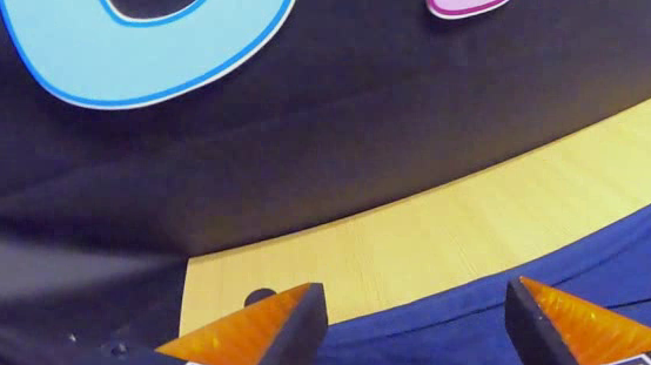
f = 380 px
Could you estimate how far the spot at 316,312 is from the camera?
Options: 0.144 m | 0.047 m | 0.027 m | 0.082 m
0.144 m
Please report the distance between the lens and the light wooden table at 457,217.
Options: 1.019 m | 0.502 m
0.502 m
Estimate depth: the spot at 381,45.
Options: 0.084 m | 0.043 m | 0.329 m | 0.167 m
0.329 m
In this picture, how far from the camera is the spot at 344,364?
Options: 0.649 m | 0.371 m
0.371 m
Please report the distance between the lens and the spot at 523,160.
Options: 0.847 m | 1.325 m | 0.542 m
0.542 m
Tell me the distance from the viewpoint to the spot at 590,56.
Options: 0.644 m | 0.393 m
0.393 m
